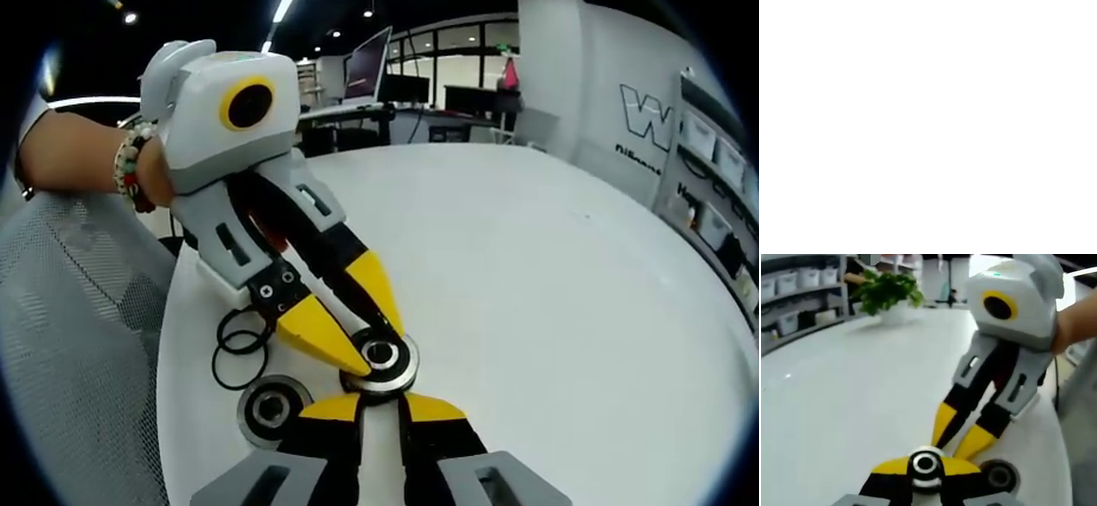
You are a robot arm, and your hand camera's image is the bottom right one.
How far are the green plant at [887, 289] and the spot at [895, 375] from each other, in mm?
522mm.
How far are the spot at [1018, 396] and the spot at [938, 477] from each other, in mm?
89mm.
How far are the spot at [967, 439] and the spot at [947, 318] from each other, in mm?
961mm.
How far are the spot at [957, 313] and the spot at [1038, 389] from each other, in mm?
1125mm.
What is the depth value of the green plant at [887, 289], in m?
0.612m.
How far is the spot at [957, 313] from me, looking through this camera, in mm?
1223mm.
